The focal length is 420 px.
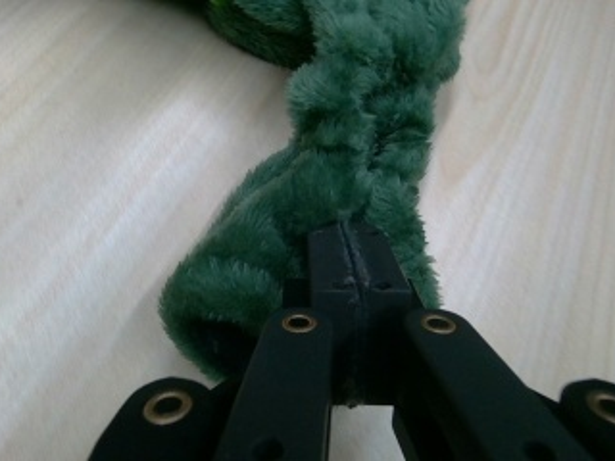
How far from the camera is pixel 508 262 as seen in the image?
0.130 meters

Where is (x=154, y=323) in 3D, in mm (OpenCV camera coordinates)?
(-37, 23, 102)

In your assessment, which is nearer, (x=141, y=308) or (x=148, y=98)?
(x=141, y=308)

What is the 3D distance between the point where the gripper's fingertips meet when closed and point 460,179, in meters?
0.053

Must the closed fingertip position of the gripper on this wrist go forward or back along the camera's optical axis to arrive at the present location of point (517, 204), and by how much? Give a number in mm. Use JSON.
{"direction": "forward", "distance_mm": 25}

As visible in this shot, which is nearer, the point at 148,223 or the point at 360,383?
the point at 360,383

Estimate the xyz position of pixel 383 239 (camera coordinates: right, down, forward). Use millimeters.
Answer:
(16, 2, 90)

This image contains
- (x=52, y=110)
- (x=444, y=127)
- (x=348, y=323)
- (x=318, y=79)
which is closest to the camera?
(x=348, y=323)

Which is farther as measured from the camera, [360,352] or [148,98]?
[148,98]

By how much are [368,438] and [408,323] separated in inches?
1.89

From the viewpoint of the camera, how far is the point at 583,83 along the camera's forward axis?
167 mm

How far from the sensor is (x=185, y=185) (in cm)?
11.6

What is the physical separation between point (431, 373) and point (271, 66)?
112 mm

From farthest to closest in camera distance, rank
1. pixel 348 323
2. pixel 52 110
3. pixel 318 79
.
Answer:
pixel 52 110 > pixel 318 79 > pixel 348 323

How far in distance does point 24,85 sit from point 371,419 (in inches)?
5.12

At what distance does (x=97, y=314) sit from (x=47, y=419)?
0.080 feet

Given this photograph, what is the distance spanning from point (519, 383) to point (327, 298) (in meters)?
0.032

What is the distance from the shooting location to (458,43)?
128 millimetres

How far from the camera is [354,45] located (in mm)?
98

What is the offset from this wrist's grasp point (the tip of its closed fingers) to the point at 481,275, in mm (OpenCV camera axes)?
(44, 6, 13)

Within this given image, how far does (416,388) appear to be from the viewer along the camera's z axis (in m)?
0.066

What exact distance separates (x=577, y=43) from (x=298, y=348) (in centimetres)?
18.7

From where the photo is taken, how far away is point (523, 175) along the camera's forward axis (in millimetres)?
143

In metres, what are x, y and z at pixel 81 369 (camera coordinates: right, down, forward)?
(-0.052, 0.032, 0.096)

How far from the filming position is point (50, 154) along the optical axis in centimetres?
11.1

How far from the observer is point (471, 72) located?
155 mm

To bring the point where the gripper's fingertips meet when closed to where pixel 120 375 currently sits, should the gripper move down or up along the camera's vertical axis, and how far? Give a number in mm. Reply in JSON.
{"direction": "down", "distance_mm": 26}
